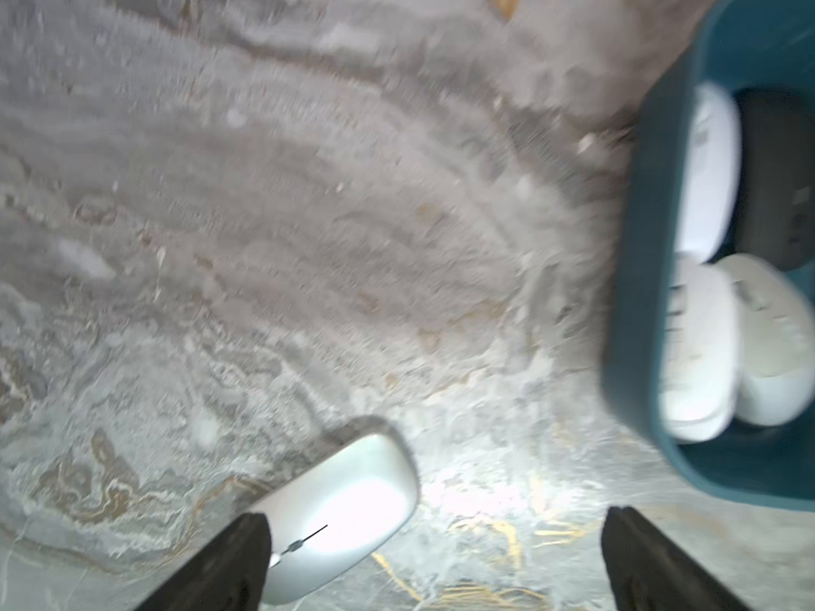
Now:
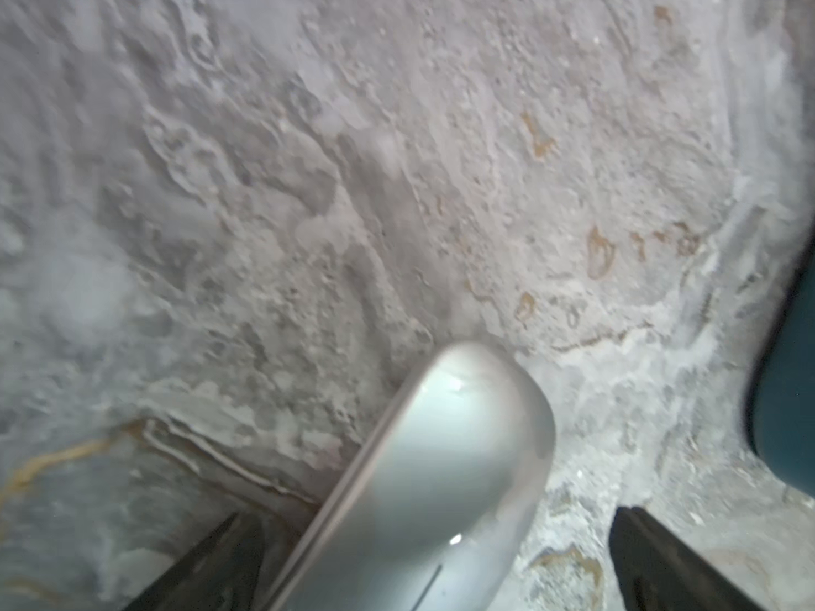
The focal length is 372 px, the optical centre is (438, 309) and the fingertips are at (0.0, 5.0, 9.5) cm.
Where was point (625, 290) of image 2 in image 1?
[457, 352]
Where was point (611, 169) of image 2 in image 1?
[420, 295]
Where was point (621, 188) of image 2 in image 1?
[431, 301]
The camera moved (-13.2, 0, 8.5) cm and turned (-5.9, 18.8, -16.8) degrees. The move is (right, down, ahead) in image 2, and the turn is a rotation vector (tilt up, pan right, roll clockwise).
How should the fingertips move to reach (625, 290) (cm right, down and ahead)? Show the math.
Match in image 1: (457, 352)
Lens distortion: small
Without the rotation = (457, 352) rotated by (5.9, -18.8, 16.8) degrees = (326, 300)
Shift in x = 326 - 625 = -299 px
Pixels from centre = 326 - 438 = -112 px
Depth = (focal length · move right - pixels from centre · move ahead) / shift = (372 · (-13.2) - (-112) · 8.5) / (-299) = (-4910.4 - (-952)) / (-299) = -3958.4 / (-299) = 13.2 cm
Right of the camera = (x - centre x) · depth / focal length = (625 - 438) · 13.2 / 372 = 6.6 cm
Down from the camera = (y - centre y) · depth / focal length = (290 - 309) · 13.2 / 372 = -0.7 cm
Offset = (right, down, depth) - fingertips = (6.6, -0.7, 13.2) - (0.0, 5.0, 9.5) = (6.6, -5.7, 3.7) cm
If I closed now, would that point be between the fingertips? no
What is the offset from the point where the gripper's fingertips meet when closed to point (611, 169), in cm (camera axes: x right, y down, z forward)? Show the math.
Match in image 1: (420, 295)
Lens distortion: small
Without the rotation = (420, 295) rotated by (5.9, -18.8, 16.8) degrees = (303, 230)
Shift in x = 303 - 611 = -308 px
Pixels from centre = 303 - 438 = -135 px
Depth = (focal length · move right - pixels from centre · move ahead) / shift = (372 · (-13.2) - (-135) · 8.5) / (-308) = (-4910.4 - (-1147.5)) / (-308) = -3762.9 / (-308) = 12.2 cm
Right of the camera ≈ 5.7 cm
Down from the camera ≈ -4.3 cm
Offset = (right, down, depth) - fingertips = (5.7, -4.3, 12.2) - (0.0, 5.0, 9.5) = (5.7, -9.3, 2.7) cm
If I closed now, would that point be between the fingertips? no
